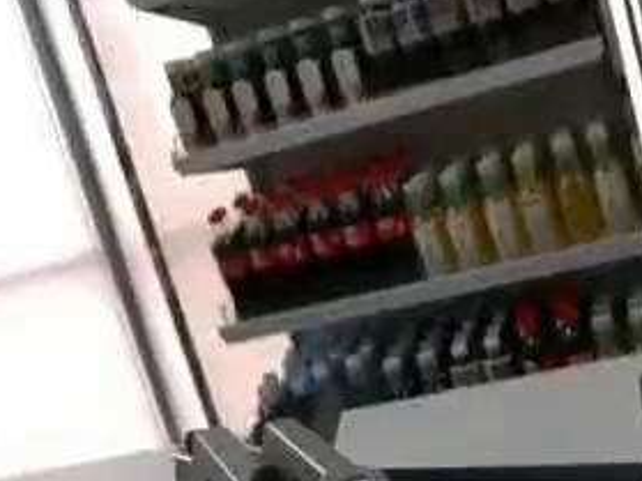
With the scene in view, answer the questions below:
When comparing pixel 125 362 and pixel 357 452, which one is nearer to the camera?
pixel 357 452

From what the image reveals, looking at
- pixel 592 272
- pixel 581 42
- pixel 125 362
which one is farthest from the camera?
pixel 125 362

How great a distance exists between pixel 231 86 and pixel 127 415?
138.4cm

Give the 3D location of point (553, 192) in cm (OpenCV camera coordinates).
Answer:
(42.9, -9.0, 136.1)

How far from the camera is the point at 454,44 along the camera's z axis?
1423mm

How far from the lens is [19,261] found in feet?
8.61

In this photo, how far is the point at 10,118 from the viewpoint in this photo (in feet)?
8.28

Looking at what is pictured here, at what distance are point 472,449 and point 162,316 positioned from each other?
6.458 feet

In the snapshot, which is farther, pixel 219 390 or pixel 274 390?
pixel 219 390

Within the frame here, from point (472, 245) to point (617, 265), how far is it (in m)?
0.34

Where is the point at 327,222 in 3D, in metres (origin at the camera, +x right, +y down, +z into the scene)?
(0.020, -0.037, 1.539)

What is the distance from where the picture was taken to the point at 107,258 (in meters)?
2.45

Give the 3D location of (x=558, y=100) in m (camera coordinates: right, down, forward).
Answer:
(0.520, -0.310, 1.614)

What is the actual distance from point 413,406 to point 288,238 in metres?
0.90

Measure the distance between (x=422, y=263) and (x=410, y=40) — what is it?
431 mm

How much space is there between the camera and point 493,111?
166.4 centimetres

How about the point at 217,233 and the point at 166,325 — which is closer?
the point at 217,233

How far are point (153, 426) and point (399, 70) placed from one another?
1.57 metres

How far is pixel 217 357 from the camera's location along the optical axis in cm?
239.7

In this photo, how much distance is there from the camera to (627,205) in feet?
4.27

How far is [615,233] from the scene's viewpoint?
1316mm

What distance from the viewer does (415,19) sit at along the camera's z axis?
56.02 inches

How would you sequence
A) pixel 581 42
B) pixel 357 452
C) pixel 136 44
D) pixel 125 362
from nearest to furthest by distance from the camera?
pixel 357 452
pixel 581 42
pixel 136 44
pixel 125 362
